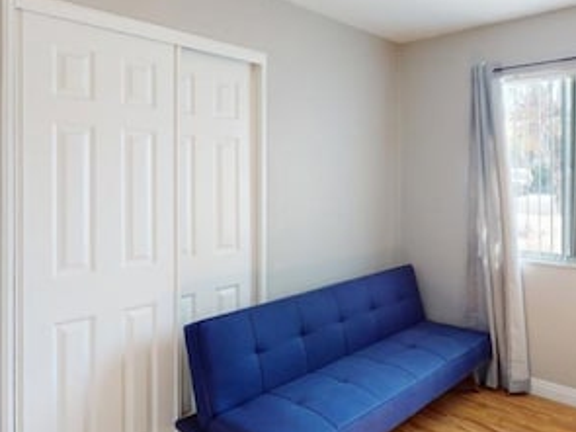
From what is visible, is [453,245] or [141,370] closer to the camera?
[141,370]

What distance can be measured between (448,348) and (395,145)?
1545 mm

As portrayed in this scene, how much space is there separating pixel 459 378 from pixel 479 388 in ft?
1.63

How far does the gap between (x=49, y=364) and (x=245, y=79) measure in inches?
61.2

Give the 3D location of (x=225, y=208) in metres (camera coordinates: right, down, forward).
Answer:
(-0.29, -0.05, 2.65)

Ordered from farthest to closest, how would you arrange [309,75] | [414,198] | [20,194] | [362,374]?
[414,198]
[309,75]
[362,374]
[20,194]

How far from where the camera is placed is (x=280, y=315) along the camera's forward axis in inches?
101

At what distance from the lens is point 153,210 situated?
2384 millimetres

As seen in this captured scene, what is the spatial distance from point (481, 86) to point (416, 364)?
177 centimetres

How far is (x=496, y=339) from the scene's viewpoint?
116 inches

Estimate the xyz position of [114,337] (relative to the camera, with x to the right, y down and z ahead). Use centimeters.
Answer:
(-70, 50, 233)

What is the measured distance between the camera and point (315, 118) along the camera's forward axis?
2.99 meters

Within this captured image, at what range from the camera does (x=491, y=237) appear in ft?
9.64

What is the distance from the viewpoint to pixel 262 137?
2720 millimetres

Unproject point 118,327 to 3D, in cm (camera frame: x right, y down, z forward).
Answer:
(-68, 46, 234)

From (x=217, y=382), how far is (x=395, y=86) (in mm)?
2361

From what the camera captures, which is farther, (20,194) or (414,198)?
(414,198)

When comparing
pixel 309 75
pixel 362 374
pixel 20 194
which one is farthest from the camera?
pixel 309 75

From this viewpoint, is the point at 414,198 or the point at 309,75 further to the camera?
the point at 414,198

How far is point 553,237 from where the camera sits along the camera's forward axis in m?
2.72

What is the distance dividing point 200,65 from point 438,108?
5.46 feet

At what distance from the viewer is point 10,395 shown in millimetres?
2120

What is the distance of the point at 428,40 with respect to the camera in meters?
3.26
